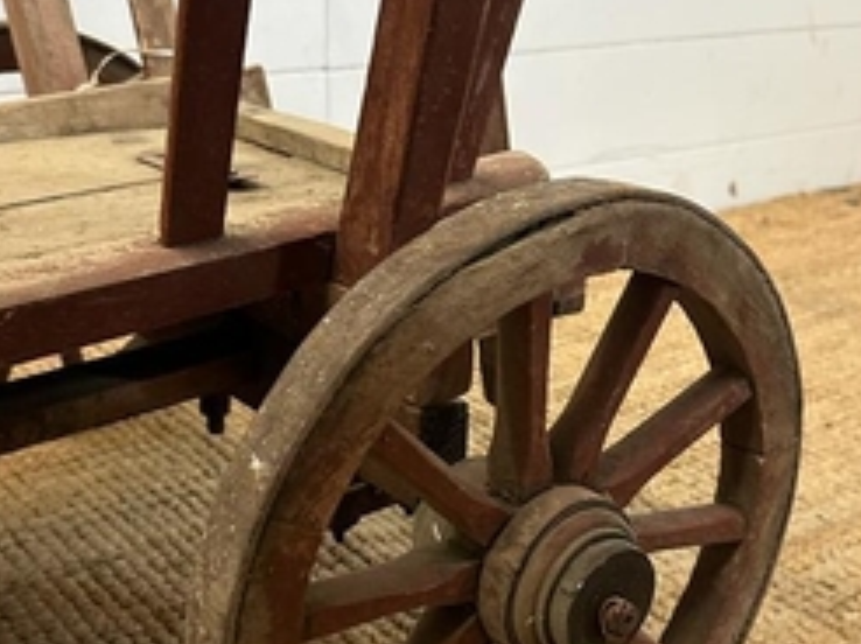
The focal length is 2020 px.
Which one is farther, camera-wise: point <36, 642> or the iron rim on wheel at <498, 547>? Point <36, 642>, I'd say.
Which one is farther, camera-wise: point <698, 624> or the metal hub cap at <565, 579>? Point <698, 624>, I'd say.
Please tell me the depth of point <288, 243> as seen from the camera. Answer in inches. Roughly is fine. 44 in from the camera.
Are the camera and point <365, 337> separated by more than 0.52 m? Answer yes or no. yes
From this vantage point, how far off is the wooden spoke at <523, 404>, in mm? Its depth is about 1070 mm.
